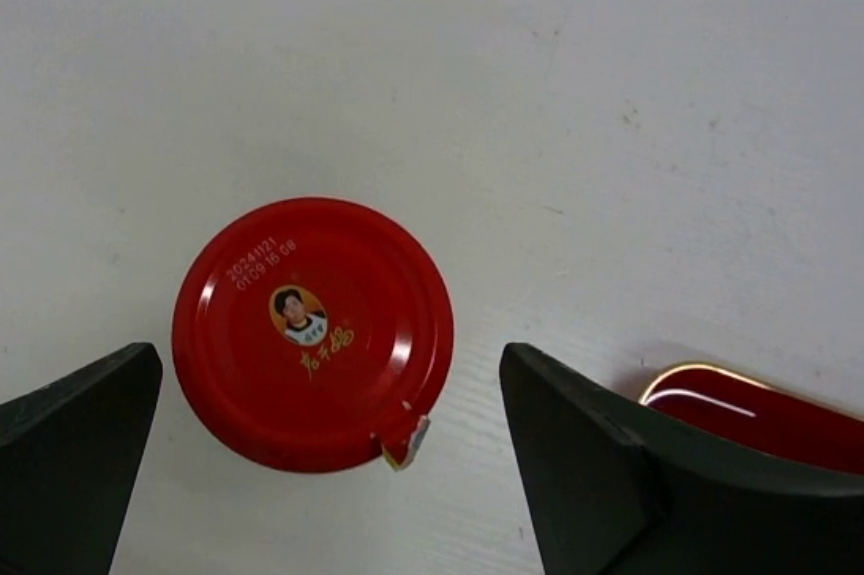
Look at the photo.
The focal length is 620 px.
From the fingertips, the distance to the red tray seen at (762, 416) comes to 222mm.
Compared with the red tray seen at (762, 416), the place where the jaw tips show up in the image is higher.
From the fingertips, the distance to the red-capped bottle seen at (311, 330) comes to 14mm.
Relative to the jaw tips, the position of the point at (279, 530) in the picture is lower.
